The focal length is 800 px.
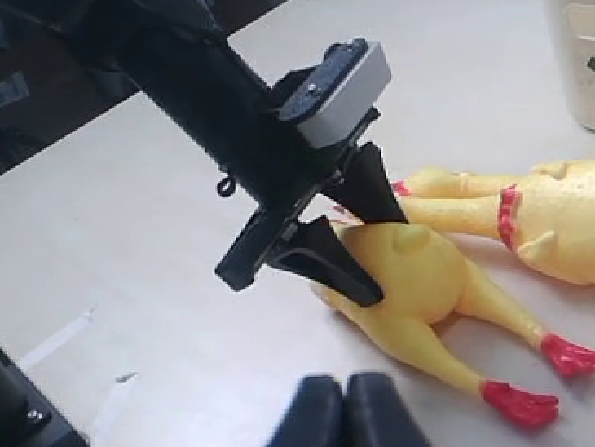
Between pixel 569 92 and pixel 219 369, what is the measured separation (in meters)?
0.356

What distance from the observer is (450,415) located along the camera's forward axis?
0.478 m

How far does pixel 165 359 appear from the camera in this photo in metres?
0.613

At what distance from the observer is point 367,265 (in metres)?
0.506

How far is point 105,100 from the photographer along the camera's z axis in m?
2.157

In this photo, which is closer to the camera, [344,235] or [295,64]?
[344,235]

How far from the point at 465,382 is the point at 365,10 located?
693 mm

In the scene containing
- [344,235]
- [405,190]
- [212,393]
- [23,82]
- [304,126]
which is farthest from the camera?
[23,82]

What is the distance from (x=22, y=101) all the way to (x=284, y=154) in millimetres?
1736

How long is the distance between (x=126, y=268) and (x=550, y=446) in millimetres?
429

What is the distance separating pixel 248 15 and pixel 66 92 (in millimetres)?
524

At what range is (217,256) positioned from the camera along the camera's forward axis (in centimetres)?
70.3

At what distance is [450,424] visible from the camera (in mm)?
473

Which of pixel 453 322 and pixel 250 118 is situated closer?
pixel 250 118

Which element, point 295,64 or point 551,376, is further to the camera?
point 295,64

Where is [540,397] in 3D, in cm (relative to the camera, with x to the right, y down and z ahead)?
(13.9, 9.9, 45.3)

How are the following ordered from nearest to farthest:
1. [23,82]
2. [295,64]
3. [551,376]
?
[551,376] → [295,64] → [23,82]

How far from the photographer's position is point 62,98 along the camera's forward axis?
6.857 ft

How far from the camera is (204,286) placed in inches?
26.51

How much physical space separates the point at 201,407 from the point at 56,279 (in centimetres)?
26.9

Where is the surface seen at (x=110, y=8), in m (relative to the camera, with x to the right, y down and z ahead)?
(-0.095, -0.109, 0.416)

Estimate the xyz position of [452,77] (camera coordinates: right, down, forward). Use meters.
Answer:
(0.161, -0.152, 0.825)

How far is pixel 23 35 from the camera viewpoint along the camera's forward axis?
217.5 cm
